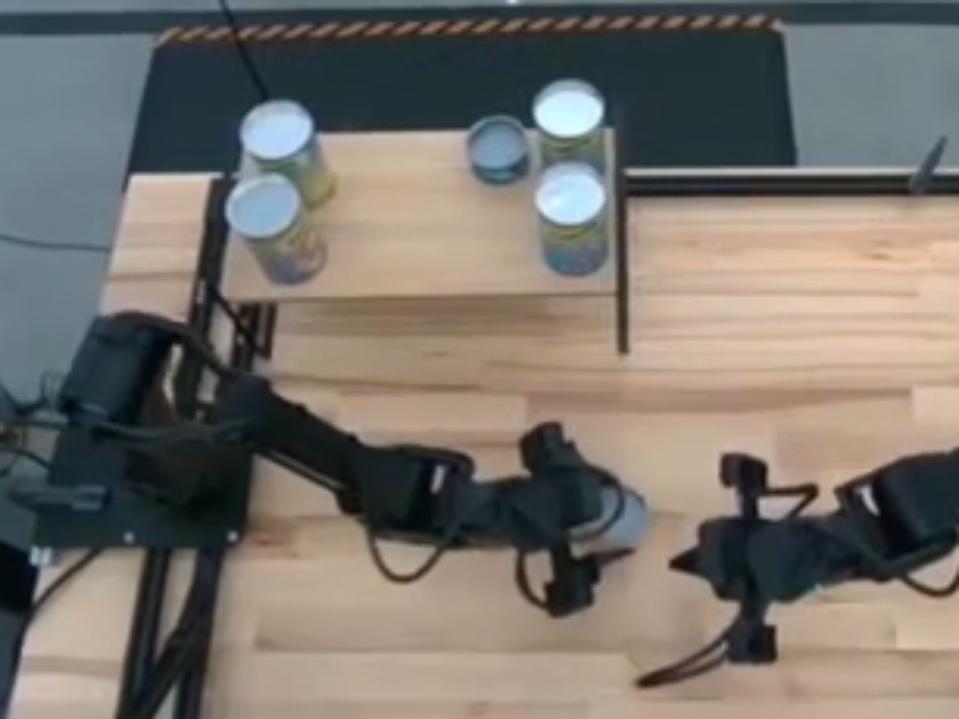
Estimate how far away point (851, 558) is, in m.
0.764
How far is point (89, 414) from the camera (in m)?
0.668
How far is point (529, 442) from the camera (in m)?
0.975
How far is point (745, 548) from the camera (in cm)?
82.0
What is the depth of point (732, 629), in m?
0.842
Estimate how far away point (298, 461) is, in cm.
74.1
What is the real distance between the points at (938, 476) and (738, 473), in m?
0.187
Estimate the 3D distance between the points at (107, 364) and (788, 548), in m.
0.499
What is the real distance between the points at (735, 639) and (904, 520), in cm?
18.0
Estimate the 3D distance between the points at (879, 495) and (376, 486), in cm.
40.3
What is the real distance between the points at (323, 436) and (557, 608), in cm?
28.2
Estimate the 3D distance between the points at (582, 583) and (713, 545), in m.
0.148
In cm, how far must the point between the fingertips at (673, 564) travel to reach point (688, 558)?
2.7
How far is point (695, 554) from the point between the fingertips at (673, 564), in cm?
3.6
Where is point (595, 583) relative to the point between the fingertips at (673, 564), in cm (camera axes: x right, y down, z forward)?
-7.3, 1.0, -2.9
